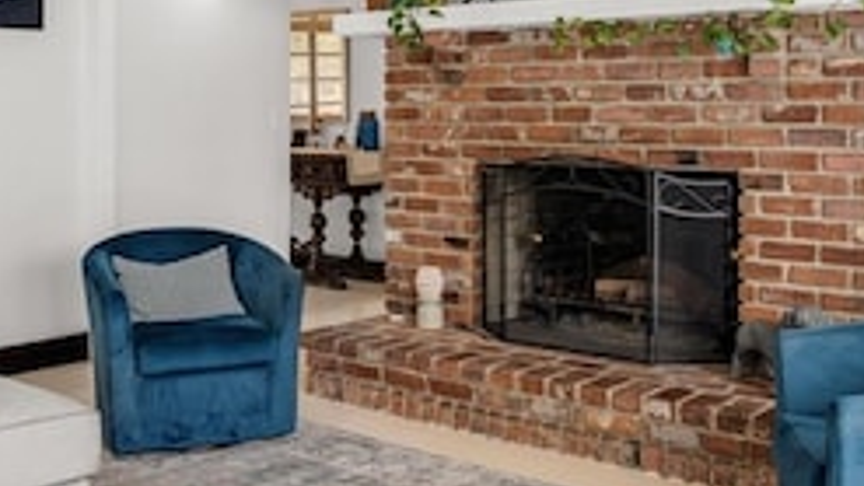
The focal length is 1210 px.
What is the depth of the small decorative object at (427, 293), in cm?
498.8
